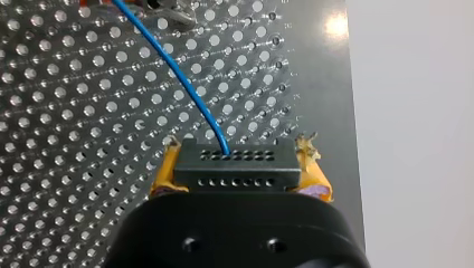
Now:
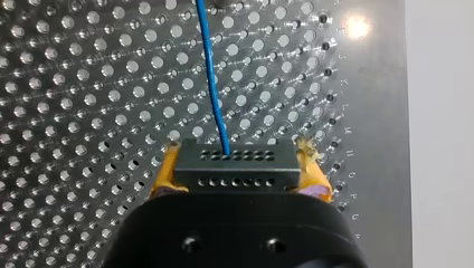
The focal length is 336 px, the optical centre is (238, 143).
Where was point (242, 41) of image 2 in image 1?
[204, 61]
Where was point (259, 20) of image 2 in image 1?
[219, 43]
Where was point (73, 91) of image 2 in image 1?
[51, 106]
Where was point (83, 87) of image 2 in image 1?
[60, 103]
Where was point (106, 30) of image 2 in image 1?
[81, 52]
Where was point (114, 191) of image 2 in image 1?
[91, 197]
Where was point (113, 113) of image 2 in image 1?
[88, 126]
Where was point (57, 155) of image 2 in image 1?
[38, 165]
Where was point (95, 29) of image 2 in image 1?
[70, 51]
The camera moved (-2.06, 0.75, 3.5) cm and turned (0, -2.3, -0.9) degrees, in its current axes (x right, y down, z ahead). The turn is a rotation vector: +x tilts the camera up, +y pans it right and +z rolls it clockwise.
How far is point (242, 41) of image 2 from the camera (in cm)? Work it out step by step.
In image 1: (204, 61)
Lens distortion: small
Corrected for the turn = (204, 61) rotated by (0, 2.3, 0.9) degrees = (219, 61)
Disparity in x = 219 - 242 = -23 px
Pixels from centre = 219 - 238 = -19 px
Depth = (focal length * move right - pixels from centre * move ahead) / disparity = (336 * (-2.06) - (-19) * 3.5) / (-23) = (-692.16 - (-66.5)) / (-23) = -625.66 / (-23) = 27.2 cm
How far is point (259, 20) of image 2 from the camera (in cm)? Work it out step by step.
In image 1: (219, 43)
Lens distortion: small
Corrected for the turn = (219, 43) rotated by (0, 2.3, 0.9) degrees = (234, 43)
Disparity in x = 234 - 259 = -25 px
Pixels from centre = 234 - 238 = -4 px
Depth = (focal length * move right - pixels from centre * move ahead) / disparity = (336 * (-2.06) - (-4) * 3.5) / (-25) = (-692.16 - (-14)) / (-25) = -678.16 / (-25) = 27.1 cm
